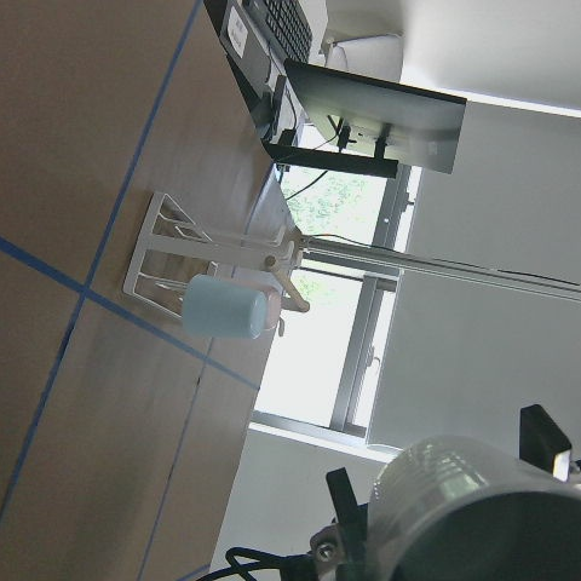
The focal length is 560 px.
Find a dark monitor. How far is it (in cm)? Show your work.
Pixel: (407, 124)
Opposite edges: (300, 102), (457, 136)
Apparent size = √((457 - 300)² + (136 - 102)²) = 161 px
Actual size ≈ 31.1 cm
Distance from the camera = focal length · actual size / apparent size = 560 · 31.1 / 161 = 108.2 cm
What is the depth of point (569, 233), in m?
2.646
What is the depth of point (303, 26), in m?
1.371
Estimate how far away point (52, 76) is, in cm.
48.7
